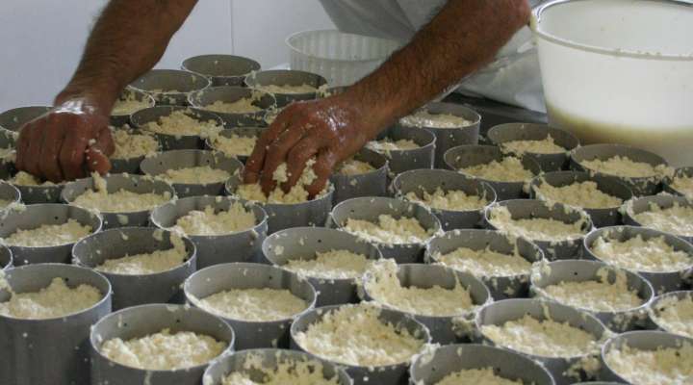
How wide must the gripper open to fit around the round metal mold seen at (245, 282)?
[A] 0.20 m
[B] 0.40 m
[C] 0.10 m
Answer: C
